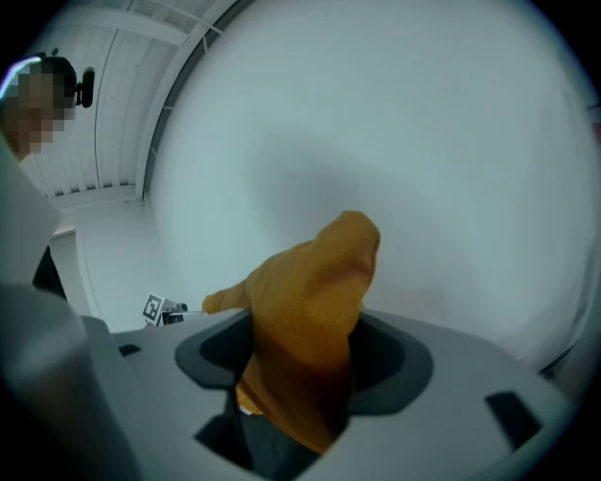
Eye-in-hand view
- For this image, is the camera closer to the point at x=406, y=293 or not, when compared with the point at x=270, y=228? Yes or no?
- yes
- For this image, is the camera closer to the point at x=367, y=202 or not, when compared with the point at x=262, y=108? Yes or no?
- yes
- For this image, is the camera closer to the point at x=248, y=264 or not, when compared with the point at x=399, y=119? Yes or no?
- no
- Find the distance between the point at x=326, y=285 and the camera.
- 7.2 centimeters
